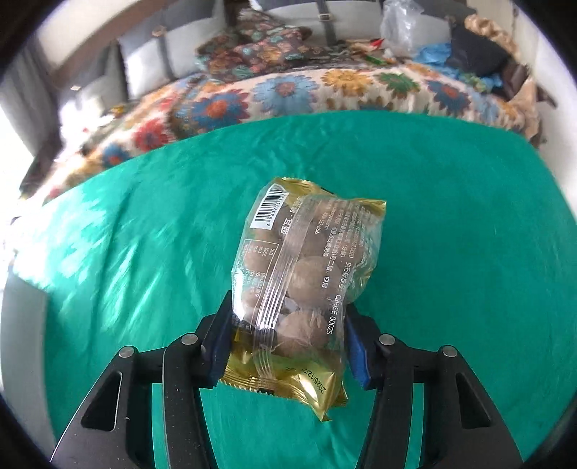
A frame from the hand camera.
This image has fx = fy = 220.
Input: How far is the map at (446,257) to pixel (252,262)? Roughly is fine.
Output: I don't see the map anywhere in the frame.
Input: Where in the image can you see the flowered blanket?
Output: (289,90)
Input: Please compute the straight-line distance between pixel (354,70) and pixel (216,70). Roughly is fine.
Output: Straight line: 410 millimeters.
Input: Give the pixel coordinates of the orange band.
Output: I don't see the orange band anywhere in the frame.
